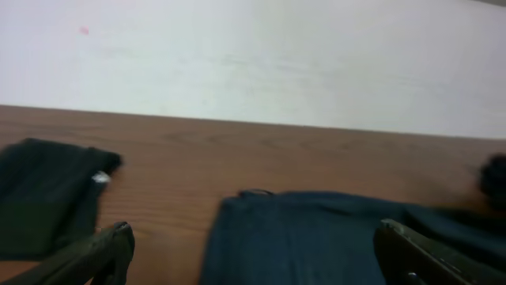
Operator: Determine the left-right offset of the navy cloth at column 300, row 237 from the fingertips.
A. 5.7 cm to the right
B. 5.7 cm to the left
Robot: A
Operator: Is the black garment at column 43, row 194 positioned to the left or right of the gripper in this frame?
A. left
B. right
Robot: A
Operator: How far should the fingers shift up or down, in the wrist frame, to be in line with the navy cloth at column 300, row 237?
A. 17.3 cm up
B. 17.3 cm down
Robot: B
